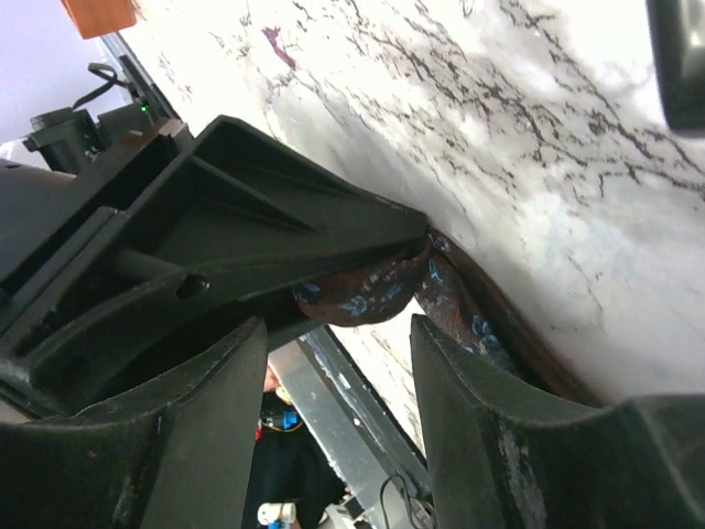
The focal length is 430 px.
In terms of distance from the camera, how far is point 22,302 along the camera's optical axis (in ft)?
0.33

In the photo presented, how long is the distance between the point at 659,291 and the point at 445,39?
0.08m

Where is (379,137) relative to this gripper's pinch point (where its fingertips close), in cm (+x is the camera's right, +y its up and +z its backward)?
(1.5, 6.6, -0.7)

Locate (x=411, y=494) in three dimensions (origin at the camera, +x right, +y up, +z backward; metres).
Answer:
(0.048, -0.196, -0.371)

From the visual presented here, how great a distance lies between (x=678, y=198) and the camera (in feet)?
0.27

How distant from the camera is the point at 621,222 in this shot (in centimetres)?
9.3

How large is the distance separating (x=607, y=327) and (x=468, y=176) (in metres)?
0.06

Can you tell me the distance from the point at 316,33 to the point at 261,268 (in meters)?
0.09

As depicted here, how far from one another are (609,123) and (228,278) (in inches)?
3.92

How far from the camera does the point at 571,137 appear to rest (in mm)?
94

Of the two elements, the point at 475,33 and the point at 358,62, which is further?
the point at 358,62

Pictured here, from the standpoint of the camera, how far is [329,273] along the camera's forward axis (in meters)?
0.15

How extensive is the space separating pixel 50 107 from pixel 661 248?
0.90 metres

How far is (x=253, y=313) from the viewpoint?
0.490ft

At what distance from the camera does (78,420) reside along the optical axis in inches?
2.55

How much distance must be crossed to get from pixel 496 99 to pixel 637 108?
33mm

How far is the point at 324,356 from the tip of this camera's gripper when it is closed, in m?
0.28

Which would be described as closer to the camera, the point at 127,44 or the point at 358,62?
the point at 358,62

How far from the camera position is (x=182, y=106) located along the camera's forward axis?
403 millimetres

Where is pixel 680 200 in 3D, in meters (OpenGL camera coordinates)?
(0.062, 0.013, -0.081)

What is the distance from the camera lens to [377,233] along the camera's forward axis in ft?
0.48

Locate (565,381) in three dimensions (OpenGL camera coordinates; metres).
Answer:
(0.066, -0.036, -0.135)

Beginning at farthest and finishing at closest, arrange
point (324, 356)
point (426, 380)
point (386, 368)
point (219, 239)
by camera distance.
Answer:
point (324, 356) → point (386, 368) → point (219, 239) → point (426, 380)

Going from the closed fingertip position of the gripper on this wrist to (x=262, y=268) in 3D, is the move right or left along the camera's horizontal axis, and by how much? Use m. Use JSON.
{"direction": "left", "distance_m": 0.021}

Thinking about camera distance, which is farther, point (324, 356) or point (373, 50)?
point (324, 356)

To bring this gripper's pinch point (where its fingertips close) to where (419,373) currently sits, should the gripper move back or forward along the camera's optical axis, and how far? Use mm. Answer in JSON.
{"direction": "back", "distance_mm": 20}

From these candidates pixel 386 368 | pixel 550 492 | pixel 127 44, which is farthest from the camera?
pixel 127 44
